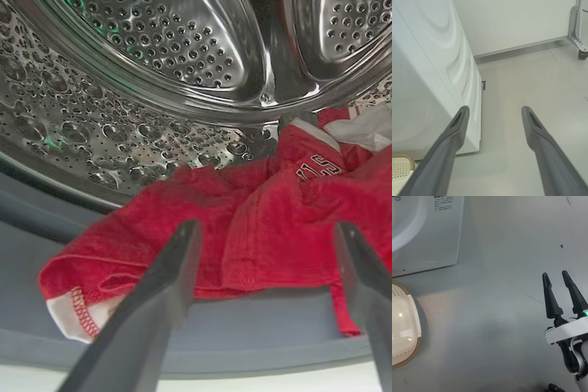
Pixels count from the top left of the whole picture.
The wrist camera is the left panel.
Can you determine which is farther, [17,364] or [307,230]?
[307,230]

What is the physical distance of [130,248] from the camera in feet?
0.517

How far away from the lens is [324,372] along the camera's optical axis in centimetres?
13.7

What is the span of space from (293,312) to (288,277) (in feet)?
0.051

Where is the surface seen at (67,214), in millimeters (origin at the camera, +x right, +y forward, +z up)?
(-59, 174, -9)

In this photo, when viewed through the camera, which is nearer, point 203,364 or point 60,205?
point 203,364

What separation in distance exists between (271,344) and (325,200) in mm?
79

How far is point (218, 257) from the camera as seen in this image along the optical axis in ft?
0.558

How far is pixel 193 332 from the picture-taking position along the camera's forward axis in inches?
5.78

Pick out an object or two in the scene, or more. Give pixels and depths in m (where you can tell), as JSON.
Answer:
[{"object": "perforated steel drum", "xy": [145, 25]}, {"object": "clothes", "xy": [314, 223], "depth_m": 0.166}]

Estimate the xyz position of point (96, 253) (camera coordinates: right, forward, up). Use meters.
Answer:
(-0.039, 0.149, -0.023)

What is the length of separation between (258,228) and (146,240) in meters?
0.053

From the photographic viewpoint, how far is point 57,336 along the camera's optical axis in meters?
0.134

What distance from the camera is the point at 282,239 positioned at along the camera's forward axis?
0.161m

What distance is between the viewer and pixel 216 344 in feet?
0.470

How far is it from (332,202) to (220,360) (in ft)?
0.311

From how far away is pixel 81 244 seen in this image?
5.99 inches
